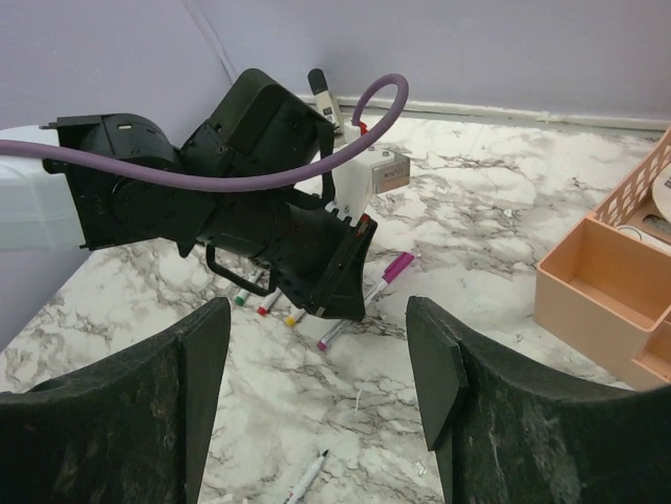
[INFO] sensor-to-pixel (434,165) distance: 543 mm
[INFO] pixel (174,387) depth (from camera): 95 mm
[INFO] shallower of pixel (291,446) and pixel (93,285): pixel (291,446)
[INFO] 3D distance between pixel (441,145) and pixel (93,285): 554 mm
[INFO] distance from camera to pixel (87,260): 670 mm
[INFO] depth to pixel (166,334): 105 mm
